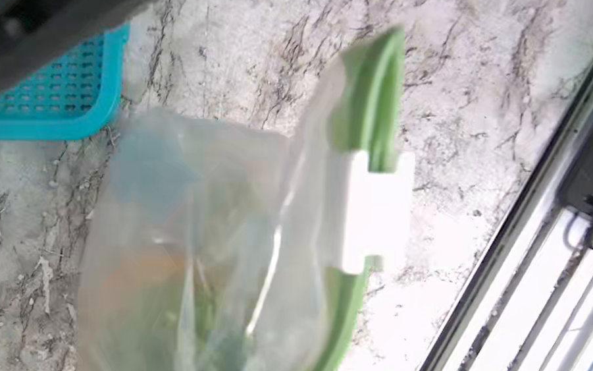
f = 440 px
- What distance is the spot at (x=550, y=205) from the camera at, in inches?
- 15.4 in
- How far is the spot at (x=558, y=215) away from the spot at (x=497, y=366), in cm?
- 11.8 cm
